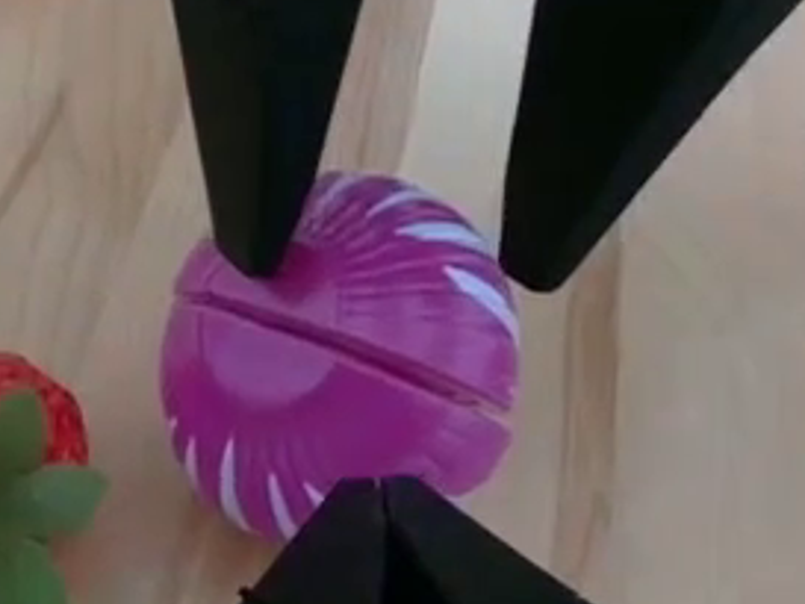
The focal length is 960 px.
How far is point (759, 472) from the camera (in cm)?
16.9
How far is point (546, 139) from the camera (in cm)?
14.6
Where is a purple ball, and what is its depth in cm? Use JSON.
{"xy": [340, 366], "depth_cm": 12.1}
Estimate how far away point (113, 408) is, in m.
0.161
